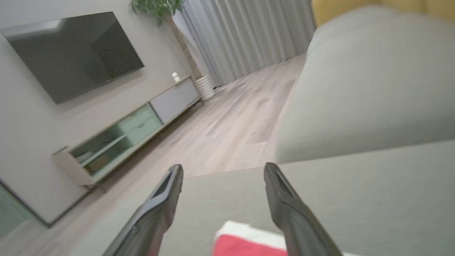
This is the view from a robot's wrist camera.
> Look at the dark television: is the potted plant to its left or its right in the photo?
Right.
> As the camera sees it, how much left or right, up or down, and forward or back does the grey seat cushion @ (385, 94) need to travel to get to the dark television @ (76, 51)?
Left 1.848m; up 0.920m; forward 1.575m.
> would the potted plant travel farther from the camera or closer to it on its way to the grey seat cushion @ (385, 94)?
Closer.
